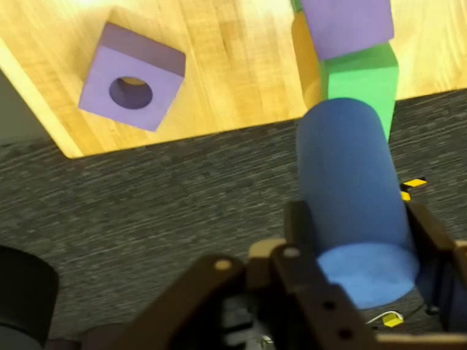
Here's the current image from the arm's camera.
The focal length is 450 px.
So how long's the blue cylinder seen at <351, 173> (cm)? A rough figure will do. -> 8cm or so.
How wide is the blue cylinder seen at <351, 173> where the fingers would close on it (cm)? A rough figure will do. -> Close to 3cm.
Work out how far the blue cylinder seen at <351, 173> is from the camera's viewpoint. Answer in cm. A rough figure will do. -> The camera is 16cm from the blue cylinder seen at <351, 173>.
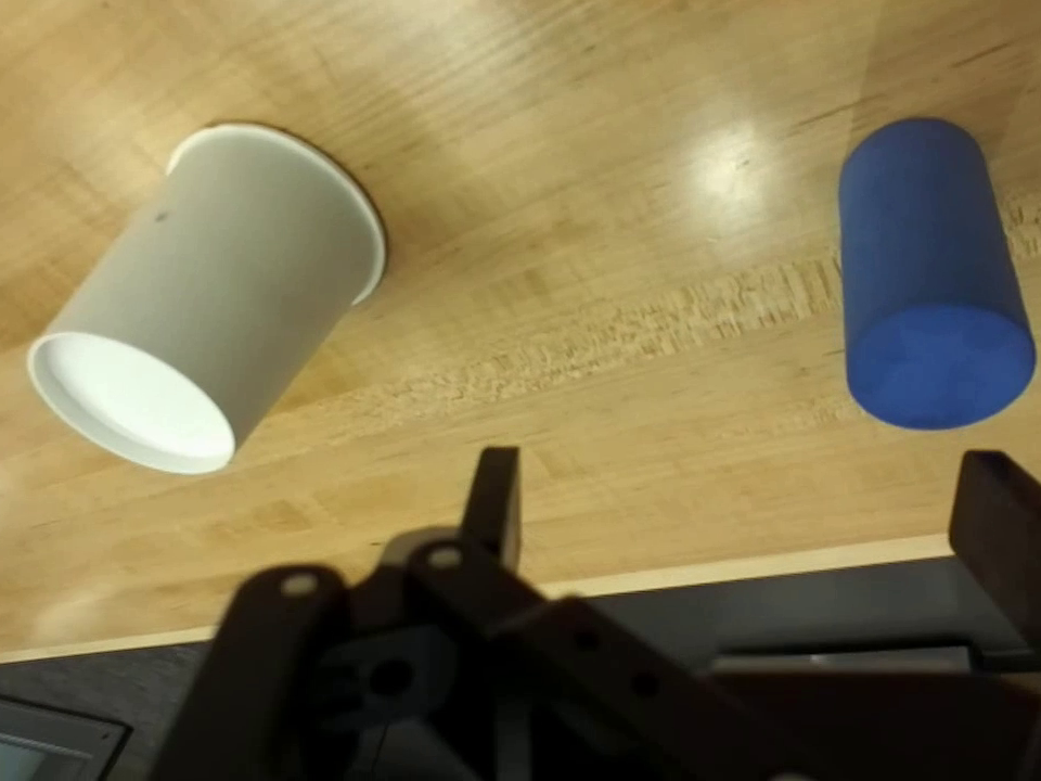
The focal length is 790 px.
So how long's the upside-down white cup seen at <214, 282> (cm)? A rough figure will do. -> 11cm or so.
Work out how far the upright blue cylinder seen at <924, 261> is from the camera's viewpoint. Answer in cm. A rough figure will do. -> The camera is 17cm from the upright blue cylinder seen at <924, 261>.
